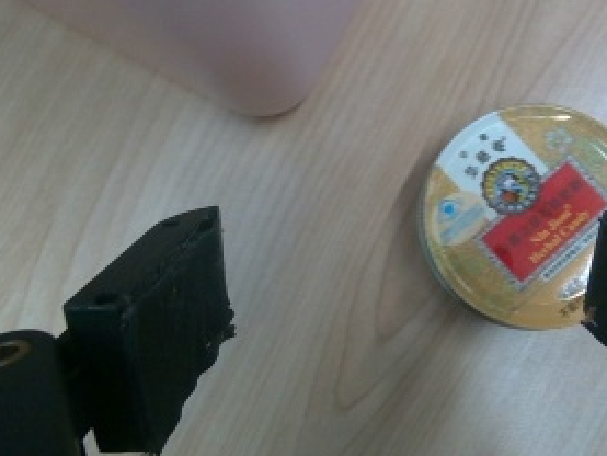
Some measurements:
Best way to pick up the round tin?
Grip gently by its sides
What distance is the spot at pixel x=132, y=194 from the camera at (centimetres)? Roughly is fine. Say it as you would aloud.
nineteen centimetres
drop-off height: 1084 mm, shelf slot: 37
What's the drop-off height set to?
The drop-off height is 1084 mm.
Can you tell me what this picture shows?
A round gold herbal candy tin sits on a light wood-grain surface, with black gripper fingers at the edges and part of a pale pinkish object at the top.
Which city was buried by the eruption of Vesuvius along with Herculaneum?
Pompeii
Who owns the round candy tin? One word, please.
Unknown
